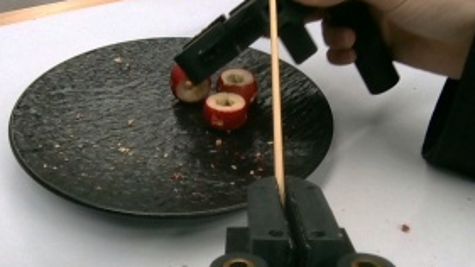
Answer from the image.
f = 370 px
Is the fruit at (223,107) more than 40 millimetres wide, edge to edge? (yes/no)
No
Depth estimate for the round black plate, please. Give it in mm.
229
What is the direct line distance between the fruit at (223,107) and the round black plate at (117,147)? Give it in mm.
73
Tell me the distance from the viewpoint to the fruit at (223,107). Give it in mm.
242
